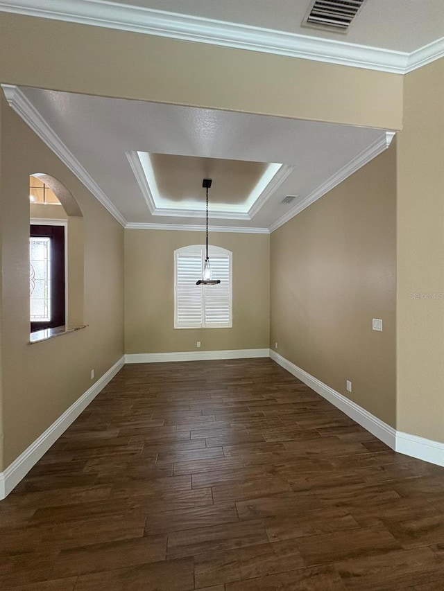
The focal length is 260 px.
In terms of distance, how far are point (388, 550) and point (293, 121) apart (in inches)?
120

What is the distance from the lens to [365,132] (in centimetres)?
235

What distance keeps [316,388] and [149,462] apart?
2.56 m

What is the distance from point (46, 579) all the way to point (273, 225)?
218 inches

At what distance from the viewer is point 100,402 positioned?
341 centimetres

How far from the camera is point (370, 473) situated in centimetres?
206

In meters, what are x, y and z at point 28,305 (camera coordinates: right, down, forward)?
(-1.62, 0.09, 2.14)

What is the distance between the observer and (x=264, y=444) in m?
2.45

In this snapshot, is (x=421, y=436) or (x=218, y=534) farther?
(x=421, y=436)

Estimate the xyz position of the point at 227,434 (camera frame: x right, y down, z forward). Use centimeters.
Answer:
(5, 143, 262)

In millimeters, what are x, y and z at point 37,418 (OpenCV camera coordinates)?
(-1600, 1067, 2221)

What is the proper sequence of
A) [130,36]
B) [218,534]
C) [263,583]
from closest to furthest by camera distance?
[263,583] < [218,534] < [130,36]

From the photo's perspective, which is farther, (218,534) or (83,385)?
(83,385)

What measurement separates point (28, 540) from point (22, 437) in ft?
2.47

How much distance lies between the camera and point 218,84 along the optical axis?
2033mm

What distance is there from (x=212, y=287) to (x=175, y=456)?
3795 mm

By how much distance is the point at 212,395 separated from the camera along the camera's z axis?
364cm

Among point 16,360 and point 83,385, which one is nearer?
point 16,360

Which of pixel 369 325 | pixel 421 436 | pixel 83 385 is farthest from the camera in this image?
pixel 83 385

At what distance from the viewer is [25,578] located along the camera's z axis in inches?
50.8

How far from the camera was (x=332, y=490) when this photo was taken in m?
1.88

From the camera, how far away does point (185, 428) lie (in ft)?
9.04

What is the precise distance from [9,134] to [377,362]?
3710 mm
